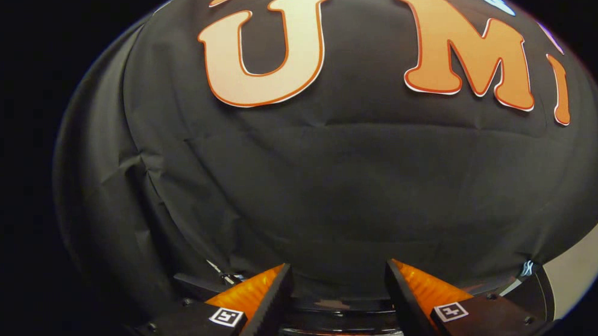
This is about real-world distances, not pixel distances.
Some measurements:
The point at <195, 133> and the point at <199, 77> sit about 18.1 cm from each other.
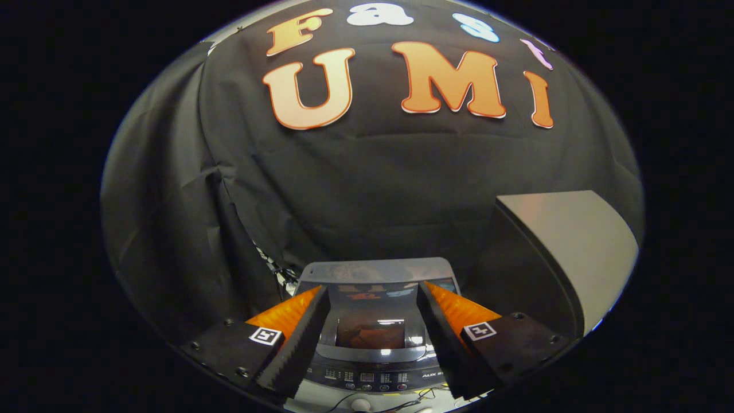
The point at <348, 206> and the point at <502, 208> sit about 50.1 cm from each other.
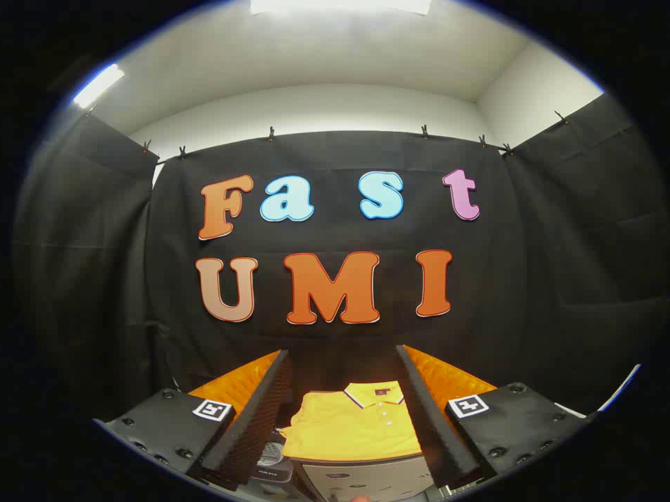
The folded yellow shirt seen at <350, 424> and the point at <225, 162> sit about 134.7 cm from each other.
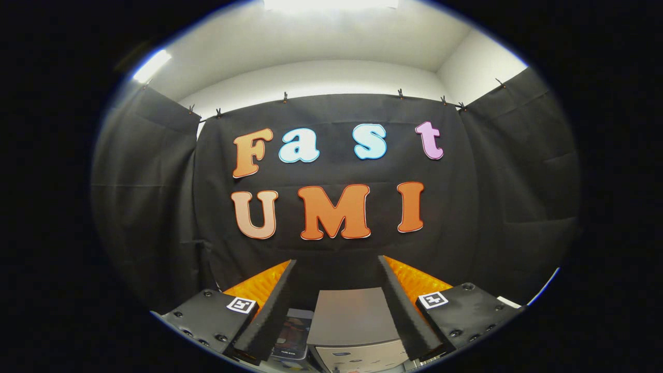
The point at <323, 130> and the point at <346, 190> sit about 38.4 cm from each other.
